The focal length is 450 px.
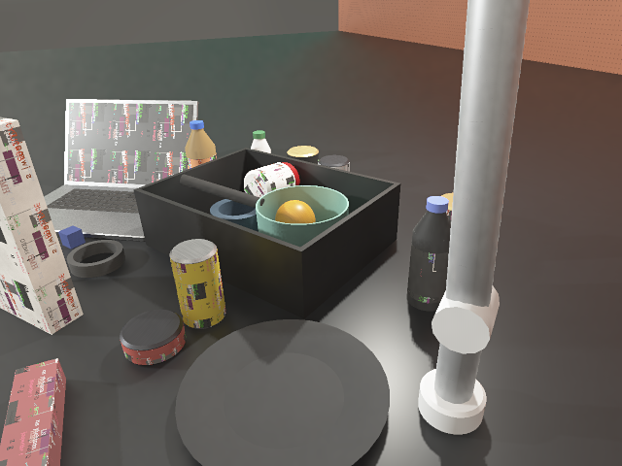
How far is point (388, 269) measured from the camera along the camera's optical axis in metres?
0.804

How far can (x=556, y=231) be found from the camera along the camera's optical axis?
91.0cm

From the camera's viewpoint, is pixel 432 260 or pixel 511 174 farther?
pixel 511 174

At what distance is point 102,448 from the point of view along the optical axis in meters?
0.503

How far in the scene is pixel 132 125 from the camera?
3.719 ft

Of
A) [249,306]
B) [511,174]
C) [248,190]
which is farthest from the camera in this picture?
[511,174]

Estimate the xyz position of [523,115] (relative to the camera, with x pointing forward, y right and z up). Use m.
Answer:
(1.710, 0.802, 0.446)

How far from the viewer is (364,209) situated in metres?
0.753

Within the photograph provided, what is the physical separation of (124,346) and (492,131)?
1.693 ft

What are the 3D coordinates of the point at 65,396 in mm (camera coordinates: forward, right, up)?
(569, -309, -206)

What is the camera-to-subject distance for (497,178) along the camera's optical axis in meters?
0.379

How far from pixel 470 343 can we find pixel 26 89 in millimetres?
2764

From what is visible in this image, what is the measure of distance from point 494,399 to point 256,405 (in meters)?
0.288

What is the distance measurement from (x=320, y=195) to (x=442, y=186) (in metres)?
0.385

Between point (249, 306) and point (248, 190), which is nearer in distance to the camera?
point (249, 306)

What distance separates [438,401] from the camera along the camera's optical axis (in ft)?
1.654

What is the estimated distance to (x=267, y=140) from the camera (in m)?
1.511
